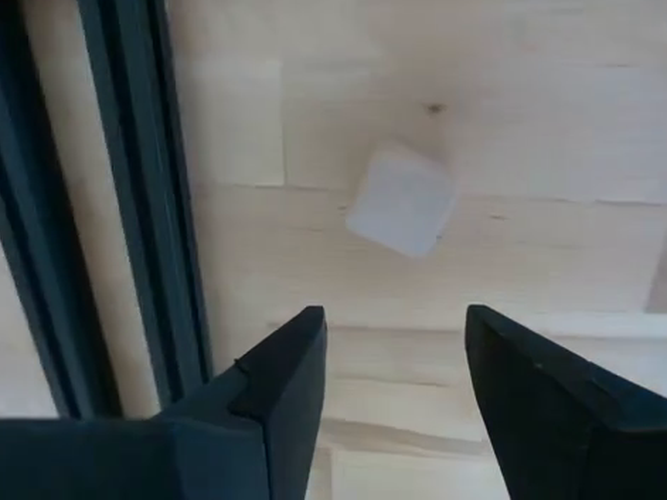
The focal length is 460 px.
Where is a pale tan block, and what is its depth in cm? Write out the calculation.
Location: (404, 200)
Opposite edges: (385, 245), (423, 155)
Span in pixels = sqrt((423 - 385)**2 + (245 - 155)**2) = 98 px
True span ~ 4.0 cm
Distance = focal length * true span / span in pixels = 460 * 4.0 / 98 = 18.8 cm
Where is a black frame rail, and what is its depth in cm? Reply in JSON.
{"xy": [135, 203], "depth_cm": 17.9}
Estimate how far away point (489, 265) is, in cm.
19.0
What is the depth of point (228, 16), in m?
0.163
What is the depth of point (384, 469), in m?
0.244
